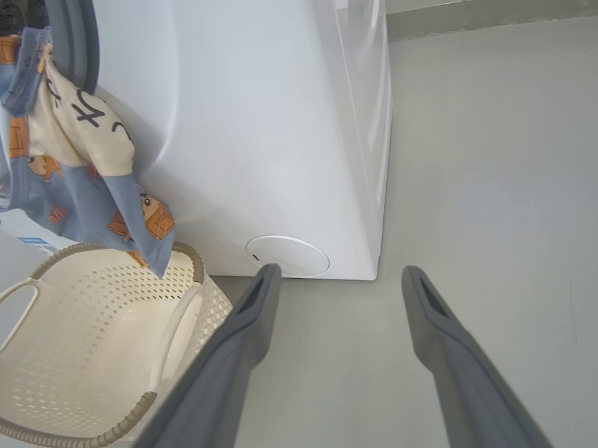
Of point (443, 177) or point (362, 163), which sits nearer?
point (362, 163)

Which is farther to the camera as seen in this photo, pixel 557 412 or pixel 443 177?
pixel 443 177

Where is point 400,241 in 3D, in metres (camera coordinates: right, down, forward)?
(0.152, 0.027, 0.439)

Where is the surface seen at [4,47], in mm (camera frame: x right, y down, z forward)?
(-235, -141, 251)

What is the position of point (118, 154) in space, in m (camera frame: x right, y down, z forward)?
(-0.150, -0.058, 0.268)

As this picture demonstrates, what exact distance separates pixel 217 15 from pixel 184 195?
18.7 cm

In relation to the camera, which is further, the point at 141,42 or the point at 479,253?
the point at 479,253

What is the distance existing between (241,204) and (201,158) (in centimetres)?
6.2

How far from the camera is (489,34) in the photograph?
67.6cm

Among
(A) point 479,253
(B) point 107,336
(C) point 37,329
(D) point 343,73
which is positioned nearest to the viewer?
(D) point 343,73

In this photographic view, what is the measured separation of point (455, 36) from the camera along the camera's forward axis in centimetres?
71.6

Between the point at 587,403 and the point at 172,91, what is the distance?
1.530ft

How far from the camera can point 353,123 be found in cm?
23.3

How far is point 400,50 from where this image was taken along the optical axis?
2.477ft

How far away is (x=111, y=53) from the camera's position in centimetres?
23.0

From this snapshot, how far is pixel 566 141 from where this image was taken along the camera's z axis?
1.440 feet

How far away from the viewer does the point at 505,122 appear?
502mm

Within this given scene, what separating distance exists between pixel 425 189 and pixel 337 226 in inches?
9.65

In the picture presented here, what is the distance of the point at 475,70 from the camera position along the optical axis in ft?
2.01

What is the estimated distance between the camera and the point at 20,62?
24.9 centimetres

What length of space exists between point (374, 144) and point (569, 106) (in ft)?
1.38

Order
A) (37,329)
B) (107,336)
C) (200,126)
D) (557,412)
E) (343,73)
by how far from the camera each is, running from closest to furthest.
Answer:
(343,73) → (200,126) → (557,412) → (37,329) → (107,336)

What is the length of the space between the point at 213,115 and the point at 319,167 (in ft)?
0.29
